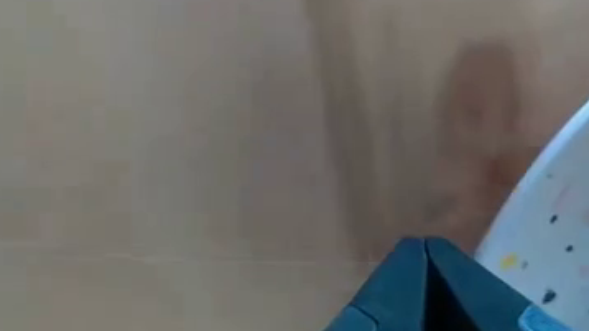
Input: Which of the surface at (408, 297) or the surface at (43, 226) is the shorter distance from the camera?
Output: surface at (408, 297)
Input: Report the depth value at the surface at (12, 150). Use inches. Round it.
Output: 4
Input: Find the distance between the surface at (12, 150) and the surface at (558, 121). Use inches. Round it.
Output: 4
Input: How much distance lies between the surface at (43, 226) and the surface at (338, 293), point to point (inches)? Round it.
Output: 2
Input: What's the depth to the surface at (558, 121) (inches)? Round it.
Output: 4
Input: From where this photo was taken, how far away is the surface at (338, 293) (inches)? Round it.
Output: 4
